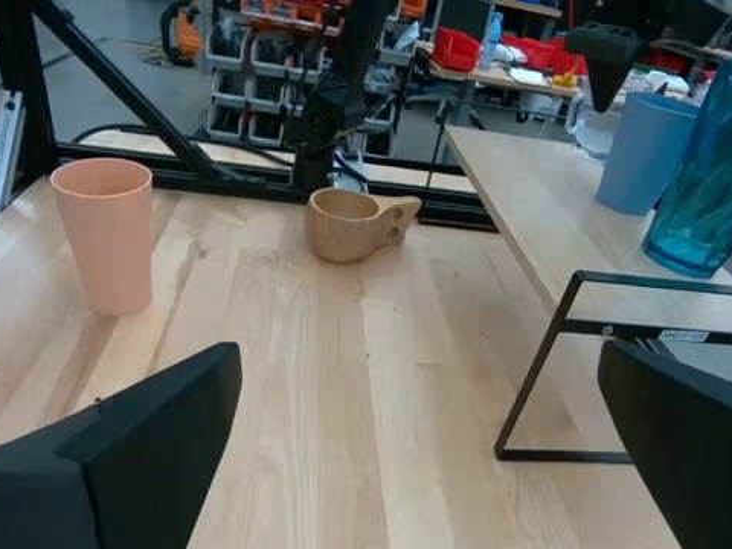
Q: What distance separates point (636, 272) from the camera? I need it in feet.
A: 1.3 ft
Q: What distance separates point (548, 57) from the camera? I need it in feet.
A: 8.0 ft
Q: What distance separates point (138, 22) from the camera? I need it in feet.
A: 15.2 ft
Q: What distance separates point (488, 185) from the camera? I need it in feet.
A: 1.6 ft
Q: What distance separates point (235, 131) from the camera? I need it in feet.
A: 7.6 ft
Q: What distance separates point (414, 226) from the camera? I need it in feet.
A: 2.4 ft
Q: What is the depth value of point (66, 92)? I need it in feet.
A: 10.1 ft
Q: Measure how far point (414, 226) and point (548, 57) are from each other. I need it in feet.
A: 7.1 ft
